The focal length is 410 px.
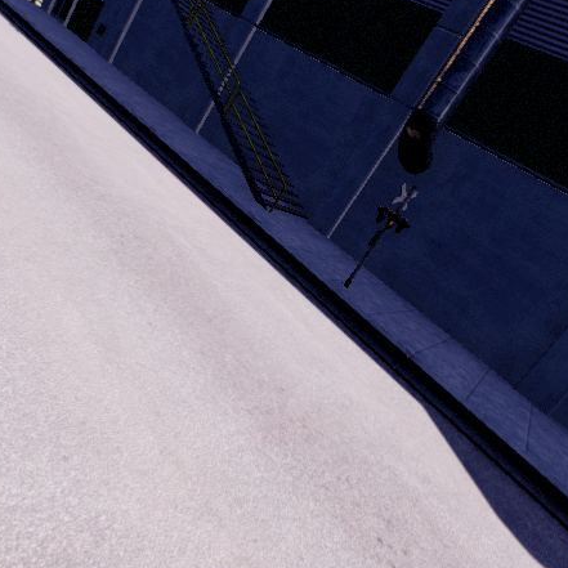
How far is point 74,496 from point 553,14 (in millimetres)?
14482

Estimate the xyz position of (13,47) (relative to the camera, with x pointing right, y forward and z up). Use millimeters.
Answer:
(-8321, 12775, 7381)

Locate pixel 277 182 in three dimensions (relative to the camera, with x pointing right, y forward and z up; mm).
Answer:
(-201, 15192, 3860)

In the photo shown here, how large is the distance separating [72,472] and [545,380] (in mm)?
10934

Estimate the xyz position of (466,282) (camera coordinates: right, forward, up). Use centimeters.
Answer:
(527, 1151, 7)

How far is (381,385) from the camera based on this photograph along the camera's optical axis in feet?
22.6

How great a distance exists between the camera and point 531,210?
1060cm

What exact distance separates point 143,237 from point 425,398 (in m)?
5.54

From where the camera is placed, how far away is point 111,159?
8.93m

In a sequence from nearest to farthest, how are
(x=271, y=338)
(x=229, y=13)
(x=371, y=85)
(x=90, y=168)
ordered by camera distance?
(x=271, y=338), (x=90, y=168), (x=371, y=85), (x=229, y=13)

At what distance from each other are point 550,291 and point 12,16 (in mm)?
22786

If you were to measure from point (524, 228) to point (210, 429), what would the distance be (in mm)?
10275

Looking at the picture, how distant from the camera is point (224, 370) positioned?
191 inches

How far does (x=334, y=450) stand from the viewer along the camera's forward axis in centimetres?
473

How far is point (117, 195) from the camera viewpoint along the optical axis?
744 centimetres

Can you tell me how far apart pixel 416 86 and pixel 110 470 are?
12907 mm

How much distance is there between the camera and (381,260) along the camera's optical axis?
12.9 meters

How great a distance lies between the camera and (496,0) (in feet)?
31.9

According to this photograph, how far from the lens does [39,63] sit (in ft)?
42.1

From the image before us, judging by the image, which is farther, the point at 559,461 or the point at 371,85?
the point at 371,85

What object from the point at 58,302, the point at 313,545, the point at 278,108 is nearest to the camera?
the point at 313,545

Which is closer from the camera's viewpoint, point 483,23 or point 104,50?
point 483,23
